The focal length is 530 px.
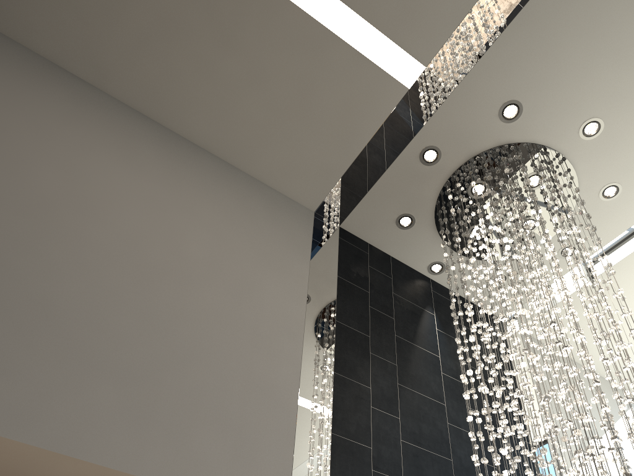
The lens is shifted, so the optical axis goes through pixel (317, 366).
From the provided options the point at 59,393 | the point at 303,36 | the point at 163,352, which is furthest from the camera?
the point at 303,36

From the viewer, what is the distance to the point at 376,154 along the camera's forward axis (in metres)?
4.73

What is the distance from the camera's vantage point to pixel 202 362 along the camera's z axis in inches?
140

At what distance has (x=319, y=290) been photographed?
466 centimetres

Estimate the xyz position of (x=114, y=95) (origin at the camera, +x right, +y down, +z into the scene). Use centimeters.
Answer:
(-168, -225, 444)

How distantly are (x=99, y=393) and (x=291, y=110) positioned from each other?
114 inches

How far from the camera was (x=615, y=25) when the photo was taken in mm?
3859

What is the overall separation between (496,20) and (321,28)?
1.28m

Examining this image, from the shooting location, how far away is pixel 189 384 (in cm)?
342

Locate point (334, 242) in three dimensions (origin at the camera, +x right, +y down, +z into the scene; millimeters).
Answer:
(171, -1203, 5171)

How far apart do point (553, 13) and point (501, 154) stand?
104 centimetres

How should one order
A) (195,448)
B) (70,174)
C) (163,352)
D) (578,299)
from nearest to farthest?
(195,448) → (163,352) → (70,174) → (578,299)

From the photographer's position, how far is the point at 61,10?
13.0 ft

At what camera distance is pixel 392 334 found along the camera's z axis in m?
4.93

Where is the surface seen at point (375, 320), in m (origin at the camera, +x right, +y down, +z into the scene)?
(0.54, -0.42, 4.89)

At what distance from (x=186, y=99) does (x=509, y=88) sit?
262cm

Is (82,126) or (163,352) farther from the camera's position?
(82,126)

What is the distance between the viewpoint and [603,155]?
4637mm

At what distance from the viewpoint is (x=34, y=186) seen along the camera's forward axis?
354 cm

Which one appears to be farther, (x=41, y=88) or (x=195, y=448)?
(x=41, y=88)

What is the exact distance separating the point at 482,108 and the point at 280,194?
1.90 meters

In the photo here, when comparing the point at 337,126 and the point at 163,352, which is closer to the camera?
the point at 163,352

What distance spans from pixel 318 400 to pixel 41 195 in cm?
234
